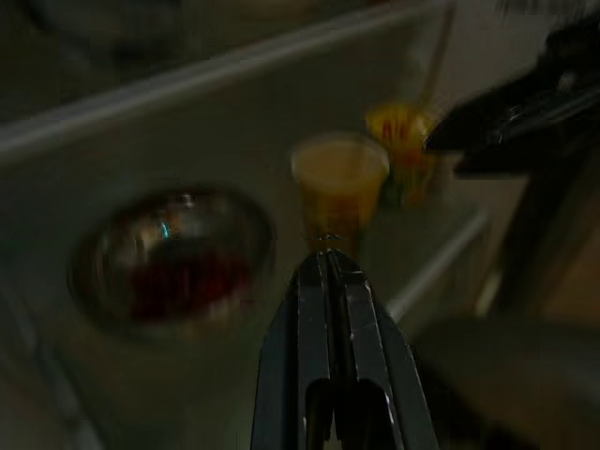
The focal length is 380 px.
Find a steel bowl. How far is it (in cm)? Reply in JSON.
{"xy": [172, 225], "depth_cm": 37.2}
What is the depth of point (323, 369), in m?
0.066
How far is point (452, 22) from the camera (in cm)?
37.5
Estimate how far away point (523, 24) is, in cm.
34.1
